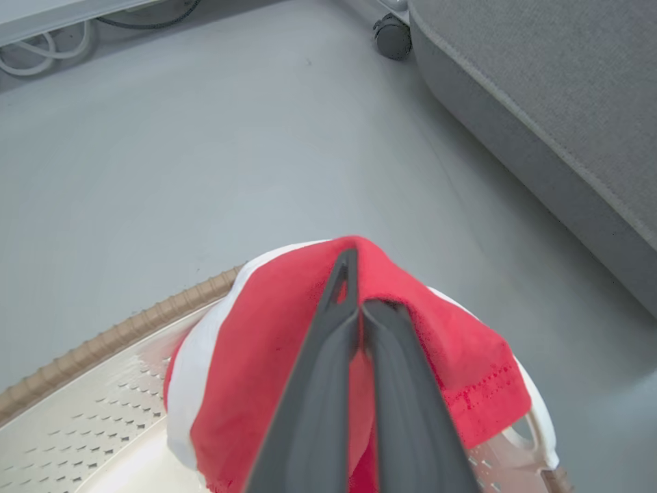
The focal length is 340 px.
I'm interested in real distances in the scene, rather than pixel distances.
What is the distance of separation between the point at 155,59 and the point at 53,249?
27.0 centimetres

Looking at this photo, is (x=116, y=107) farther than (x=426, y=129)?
No

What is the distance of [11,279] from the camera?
313 mm

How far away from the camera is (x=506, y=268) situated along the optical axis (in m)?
0.378

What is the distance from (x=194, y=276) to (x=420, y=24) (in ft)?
1.088

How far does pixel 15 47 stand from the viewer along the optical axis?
387 millimetres

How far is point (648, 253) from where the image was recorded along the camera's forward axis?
0.807ft

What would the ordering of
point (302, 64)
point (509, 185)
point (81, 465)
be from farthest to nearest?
1. point (302, 64)
2. point (509, 185)
3. point (81, 465)

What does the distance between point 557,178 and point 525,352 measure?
0.602 feet

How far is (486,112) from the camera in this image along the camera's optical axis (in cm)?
30.7

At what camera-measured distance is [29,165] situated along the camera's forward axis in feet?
1.183

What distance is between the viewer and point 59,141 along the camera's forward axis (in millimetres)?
376

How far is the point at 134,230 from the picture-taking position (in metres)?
0.345

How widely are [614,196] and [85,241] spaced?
0.473 m

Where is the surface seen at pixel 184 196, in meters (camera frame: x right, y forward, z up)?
(-0.150, 0.366, 0.052)

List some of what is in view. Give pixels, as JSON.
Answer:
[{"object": "castor wheel", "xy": [391, 35]}, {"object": "red cloth", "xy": [260, 356]}]

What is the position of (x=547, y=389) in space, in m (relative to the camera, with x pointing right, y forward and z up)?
(0.222, 0.318, -0.147)

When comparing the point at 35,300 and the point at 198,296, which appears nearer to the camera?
the point at 198,296
